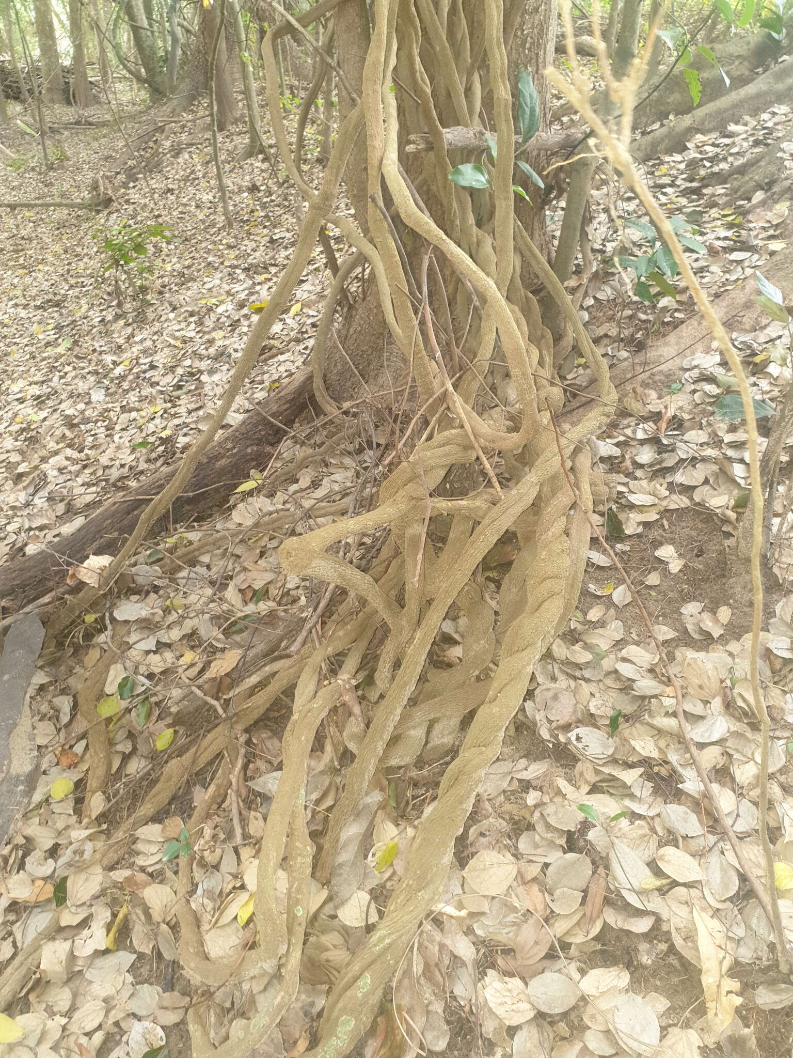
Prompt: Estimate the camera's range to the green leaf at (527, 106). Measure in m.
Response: about 1.8m

